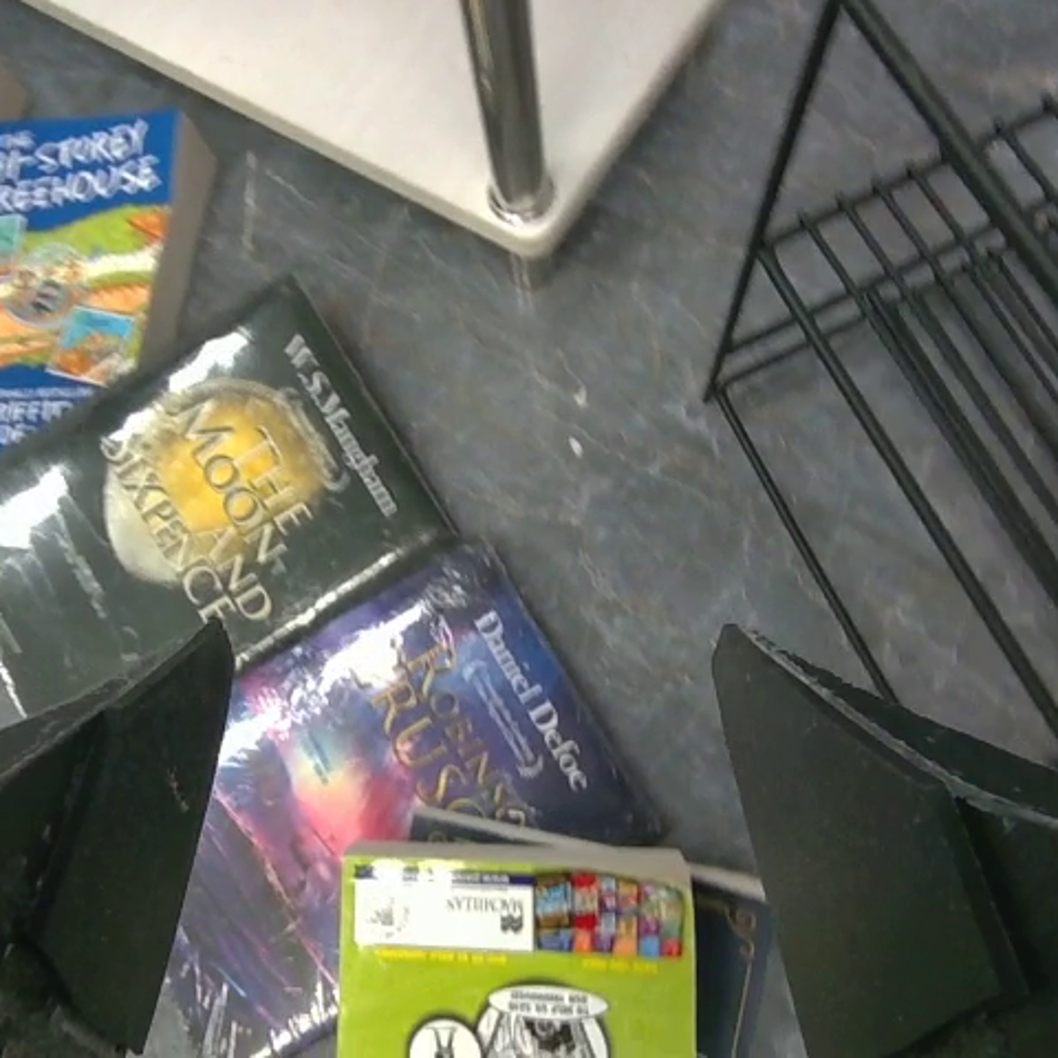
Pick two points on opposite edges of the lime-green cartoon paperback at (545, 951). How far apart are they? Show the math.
Physical span: about 12.8 cm
Endpoints: (342, 951), (693, 951)
Apparent span = 693 - 342 = 351 px
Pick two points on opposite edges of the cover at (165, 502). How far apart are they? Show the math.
Physical span: about 14.6 cm
Endpoints: (99, 395), (259, 654)
Apparent span = sqrt((259 - 99)^2 + (654 - 395)^2) = 304 px
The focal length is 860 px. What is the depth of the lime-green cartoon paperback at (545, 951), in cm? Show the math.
Distance from the camera = focal length * physical span / apparent span = 860 * 12.8 / 351 = 31.4 cm
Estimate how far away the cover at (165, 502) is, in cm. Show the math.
Distance from the camera = focal length * physical span / apparent span = 860 * 14.6 / 304 = 41.3 cm
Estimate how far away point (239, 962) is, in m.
0.364
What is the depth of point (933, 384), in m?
0.395
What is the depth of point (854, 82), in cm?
44.6
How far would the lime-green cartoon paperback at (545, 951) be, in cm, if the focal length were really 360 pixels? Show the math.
Distance from the camera = focal length * physical span / apparent span = 360 * 12.8 / 351 = 13.1 cm
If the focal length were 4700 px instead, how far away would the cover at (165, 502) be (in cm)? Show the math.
Distance from the camera = focal length * physical span / apparent span = 4700 * 14.6 / 304 = 225.7 cm
